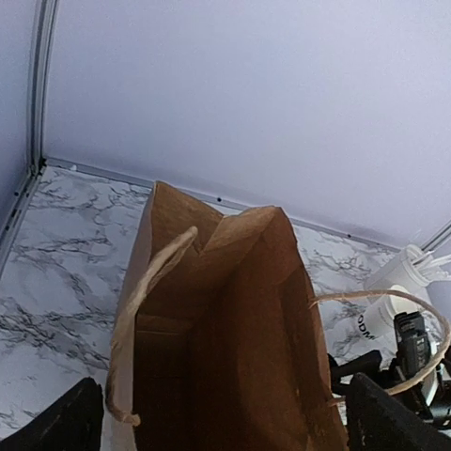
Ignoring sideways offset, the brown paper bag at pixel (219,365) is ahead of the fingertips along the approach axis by 18.6 cm.
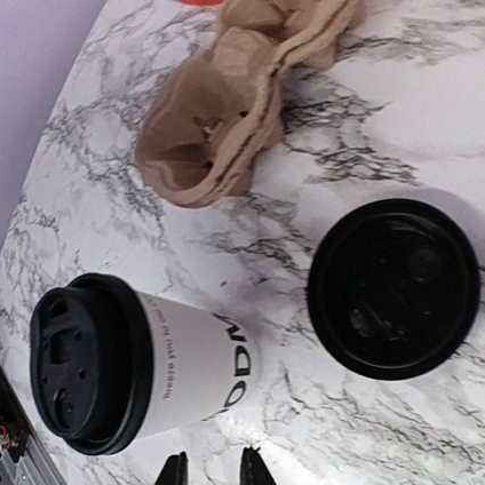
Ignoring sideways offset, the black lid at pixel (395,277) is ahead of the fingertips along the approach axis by 10.9 cm.
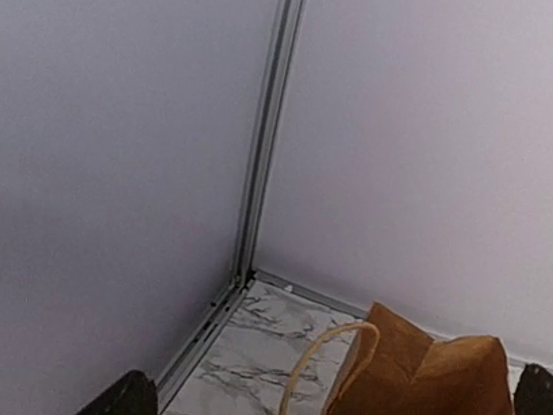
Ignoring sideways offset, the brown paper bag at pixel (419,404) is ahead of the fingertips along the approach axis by 18.2 cm.
